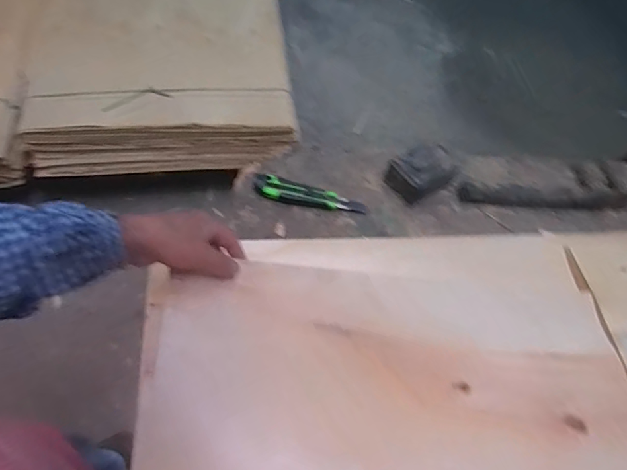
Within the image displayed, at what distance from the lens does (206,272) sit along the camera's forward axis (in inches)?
19.85

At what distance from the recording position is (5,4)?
1392 millimetres

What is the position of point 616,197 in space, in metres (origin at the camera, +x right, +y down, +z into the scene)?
(0.536, -0.068, 0.807)

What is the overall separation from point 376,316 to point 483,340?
0.145 meters

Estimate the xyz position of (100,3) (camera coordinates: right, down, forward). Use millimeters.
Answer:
(-753, -819, 1504)

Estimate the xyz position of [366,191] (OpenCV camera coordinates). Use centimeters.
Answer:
(9.2, -7.9, 78.9)

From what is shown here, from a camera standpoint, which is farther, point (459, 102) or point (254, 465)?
point (459, 102)

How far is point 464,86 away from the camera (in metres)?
2.090

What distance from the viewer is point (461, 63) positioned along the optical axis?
7.219 feet

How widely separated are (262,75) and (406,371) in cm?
128.3

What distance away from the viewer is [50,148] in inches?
50.89

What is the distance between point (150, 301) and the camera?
578 mm

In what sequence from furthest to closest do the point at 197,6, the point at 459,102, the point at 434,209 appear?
1. the point at 459,102
2. the point at 197,6
3. the point at 434,209

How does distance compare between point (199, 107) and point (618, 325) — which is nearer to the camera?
point (618, 325)

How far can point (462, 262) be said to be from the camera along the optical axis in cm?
65.4

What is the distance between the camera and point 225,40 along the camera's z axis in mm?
1599

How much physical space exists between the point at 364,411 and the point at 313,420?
6.1cm

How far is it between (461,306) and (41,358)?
1221 mm

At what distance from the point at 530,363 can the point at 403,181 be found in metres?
0.332

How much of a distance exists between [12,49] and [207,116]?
63.8 centimetres

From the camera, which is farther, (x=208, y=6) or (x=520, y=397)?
(x=208, y=6)

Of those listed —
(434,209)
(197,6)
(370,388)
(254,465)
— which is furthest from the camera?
(197,6)

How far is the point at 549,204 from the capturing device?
782 millimetres
